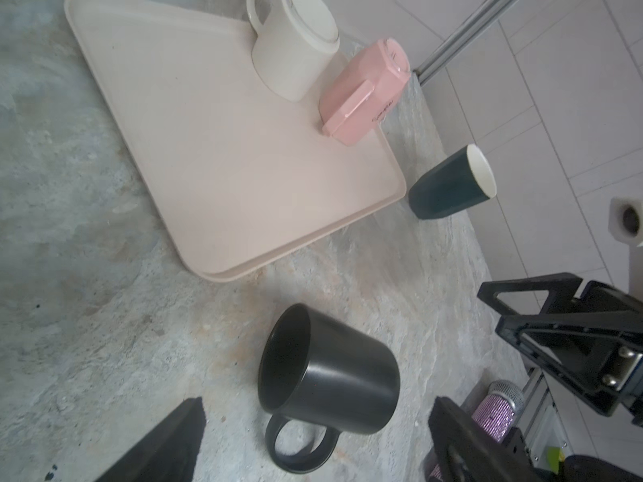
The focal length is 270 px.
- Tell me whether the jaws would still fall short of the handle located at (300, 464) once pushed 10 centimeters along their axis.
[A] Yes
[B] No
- B
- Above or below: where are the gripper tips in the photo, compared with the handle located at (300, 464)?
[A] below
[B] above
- B
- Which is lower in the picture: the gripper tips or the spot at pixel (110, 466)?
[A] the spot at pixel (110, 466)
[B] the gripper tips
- A
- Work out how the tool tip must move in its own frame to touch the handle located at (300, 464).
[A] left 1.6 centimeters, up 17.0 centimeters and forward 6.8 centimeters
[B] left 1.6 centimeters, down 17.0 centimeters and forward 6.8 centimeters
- B
